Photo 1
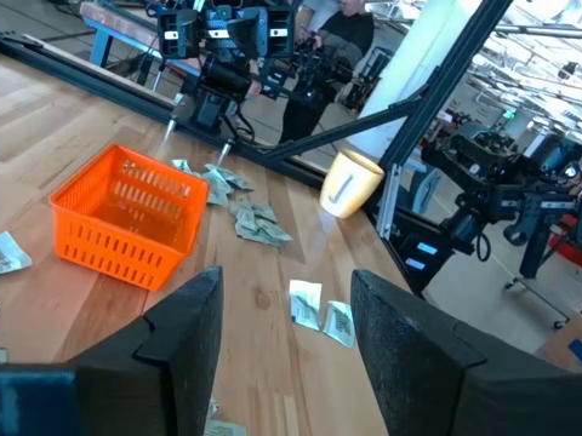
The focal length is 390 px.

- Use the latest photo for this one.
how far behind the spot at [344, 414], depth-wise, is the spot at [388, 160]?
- 43.9 cm
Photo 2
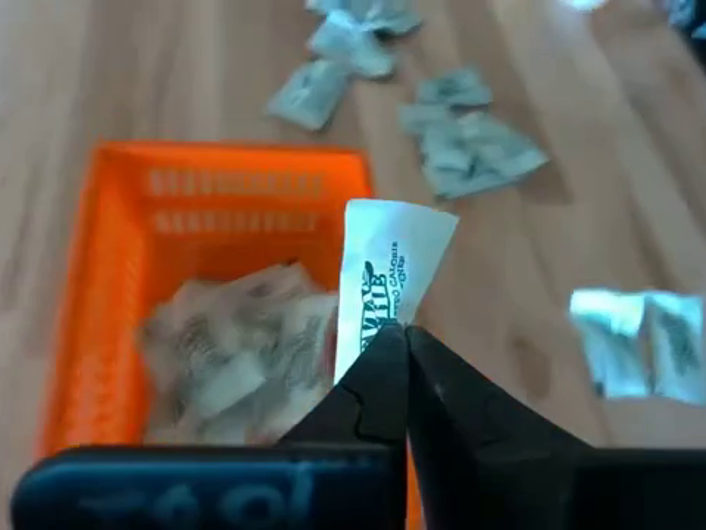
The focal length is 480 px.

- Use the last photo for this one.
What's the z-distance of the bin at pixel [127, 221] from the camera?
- 21.2 cm
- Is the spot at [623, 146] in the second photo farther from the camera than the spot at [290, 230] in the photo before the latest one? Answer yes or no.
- no
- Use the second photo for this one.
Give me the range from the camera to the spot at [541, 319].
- 25.8 cm
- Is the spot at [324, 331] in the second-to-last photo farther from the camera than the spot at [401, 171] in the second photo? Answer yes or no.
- yes
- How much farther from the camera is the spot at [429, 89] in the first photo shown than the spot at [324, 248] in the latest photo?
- 46.1 cm
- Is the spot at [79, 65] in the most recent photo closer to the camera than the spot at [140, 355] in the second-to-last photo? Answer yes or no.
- no
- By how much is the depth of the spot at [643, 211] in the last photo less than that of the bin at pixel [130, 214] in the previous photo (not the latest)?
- 9.6 cm
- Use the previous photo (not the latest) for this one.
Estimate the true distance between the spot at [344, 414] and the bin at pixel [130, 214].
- 28.4 cm
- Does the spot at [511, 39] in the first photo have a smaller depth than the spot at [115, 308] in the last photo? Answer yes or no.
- no
